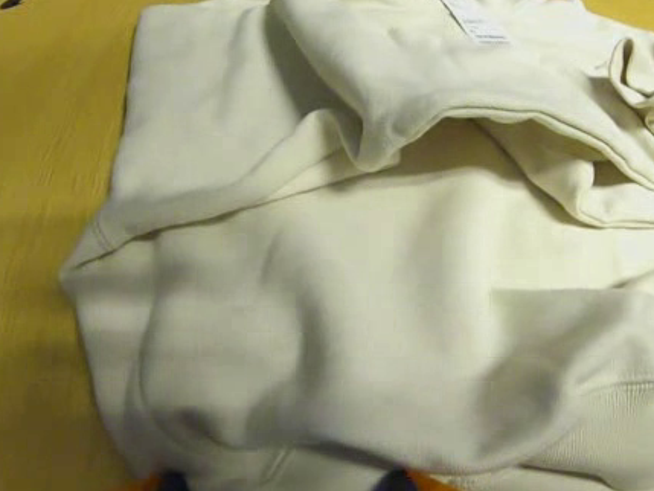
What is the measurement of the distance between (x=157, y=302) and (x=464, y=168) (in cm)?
14.5

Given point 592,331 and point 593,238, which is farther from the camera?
point 593,238

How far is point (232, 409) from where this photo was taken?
0.14m

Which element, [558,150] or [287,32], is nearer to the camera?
[558,150]

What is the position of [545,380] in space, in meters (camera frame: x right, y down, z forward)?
(0.066, 0.045, 0.132)

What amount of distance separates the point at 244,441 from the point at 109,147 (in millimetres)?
179

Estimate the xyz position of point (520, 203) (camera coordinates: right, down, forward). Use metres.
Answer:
(0.086, -0.022, 0.207)

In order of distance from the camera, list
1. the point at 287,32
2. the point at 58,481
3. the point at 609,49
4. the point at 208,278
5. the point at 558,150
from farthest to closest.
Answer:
1. the point at 609,49
2. the point at 287,32
3. the point at 558,150
4. the point at 208,278
5. the point at 58,481

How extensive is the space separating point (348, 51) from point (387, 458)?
195 millimetres

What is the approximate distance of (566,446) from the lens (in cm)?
12.4

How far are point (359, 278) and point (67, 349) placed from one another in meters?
0.11

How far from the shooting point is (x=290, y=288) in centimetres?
16.7

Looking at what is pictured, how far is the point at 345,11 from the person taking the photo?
256 millimetres

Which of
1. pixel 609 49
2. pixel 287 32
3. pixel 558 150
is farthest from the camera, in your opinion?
pixel 609 49

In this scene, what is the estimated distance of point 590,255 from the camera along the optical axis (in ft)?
0.64

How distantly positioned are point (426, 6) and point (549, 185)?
0.807 ft

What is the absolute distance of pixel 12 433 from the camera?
0.13 m

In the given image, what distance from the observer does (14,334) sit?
0.510 ft

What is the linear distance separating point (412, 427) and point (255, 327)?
6.2 centimetres

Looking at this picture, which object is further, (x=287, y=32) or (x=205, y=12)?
(x=205, y=12)

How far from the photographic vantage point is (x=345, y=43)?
224 millimetres

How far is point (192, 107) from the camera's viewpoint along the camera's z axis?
231 mm

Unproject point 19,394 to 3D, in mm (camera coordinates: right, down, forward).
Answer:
(-108, 58, 140)
